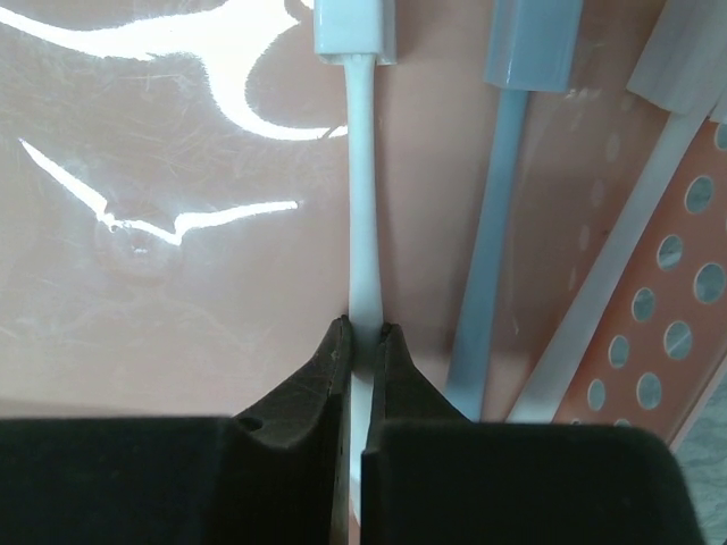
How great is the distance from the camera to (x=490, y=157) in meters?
0.124

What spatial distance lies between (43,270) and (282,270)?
0.070 meters

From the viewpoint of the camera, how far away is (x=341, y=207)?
0.133 metres

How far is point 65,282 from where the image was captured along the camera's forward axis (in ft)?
0.488

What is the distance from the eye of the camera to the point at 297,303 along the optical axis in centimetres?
14.8

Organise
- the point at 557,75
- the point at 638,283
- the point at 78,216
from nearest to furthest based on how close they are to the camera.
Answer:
the point at 557,75, the point at 638,283, the point at 78,216

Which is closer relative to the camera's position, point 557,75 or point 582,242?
point 557,75

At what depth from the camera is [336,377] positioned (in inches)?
3.90

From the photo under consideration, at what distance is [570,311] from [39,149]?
0.150 metres

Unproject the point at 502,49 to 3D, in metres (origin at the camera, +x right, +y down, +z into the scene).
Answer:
(0.029, -0.046, 0.099)

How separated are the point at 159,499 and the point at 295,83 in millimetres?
108

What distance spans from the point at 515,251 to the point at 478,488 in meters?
0.113

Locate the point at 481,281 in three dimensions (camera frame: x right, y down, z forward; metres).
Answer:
(0.033, 0.002, 0.137)

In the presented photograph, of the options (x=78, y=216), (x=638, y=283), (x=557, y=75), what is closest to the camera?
(x=557, y=75)

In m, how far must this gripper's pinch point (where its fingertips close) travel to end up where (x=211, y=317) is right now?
0.048

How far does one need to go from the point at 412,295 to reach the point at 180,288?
69 mm

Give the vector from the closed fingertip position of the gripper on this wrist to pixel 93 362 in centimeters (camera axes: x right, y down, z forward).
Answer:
(-8.8, 1.1, 1.2)

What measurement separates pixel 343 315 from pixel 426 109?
0.063 metres

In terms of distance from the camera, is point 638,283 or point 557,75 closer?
point 557,75

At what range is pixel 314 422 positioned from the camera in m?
0.074

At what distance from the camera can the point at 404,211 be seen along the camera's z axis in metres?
0.133

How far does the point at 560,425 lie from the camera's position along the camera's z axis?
0.033m

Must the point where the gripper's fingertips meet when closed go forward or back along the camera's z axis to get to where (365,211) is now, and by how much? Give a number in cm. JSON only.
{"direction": "back", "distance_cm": 2.0}

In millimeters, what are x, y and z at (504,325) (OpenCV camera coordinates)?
(43, 16, 146)

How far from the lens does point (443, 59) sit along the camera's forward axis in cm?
11.5

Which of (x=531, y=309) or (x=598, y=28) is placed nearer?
(x=598, y=28)

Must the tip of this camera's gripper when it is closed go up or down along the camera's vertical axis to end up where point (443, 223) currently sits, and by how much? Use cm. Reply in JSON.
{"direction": "up", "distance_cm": 3.1}
